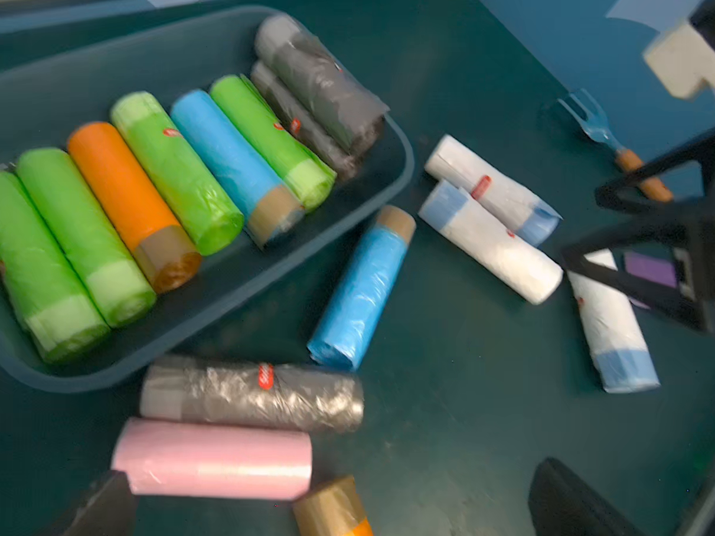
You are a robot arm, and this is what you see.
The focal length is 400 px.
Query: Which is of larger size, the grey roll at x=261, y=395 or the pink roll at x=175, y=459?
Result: the grey roll
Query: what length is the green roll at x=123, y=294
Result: about 0.155m
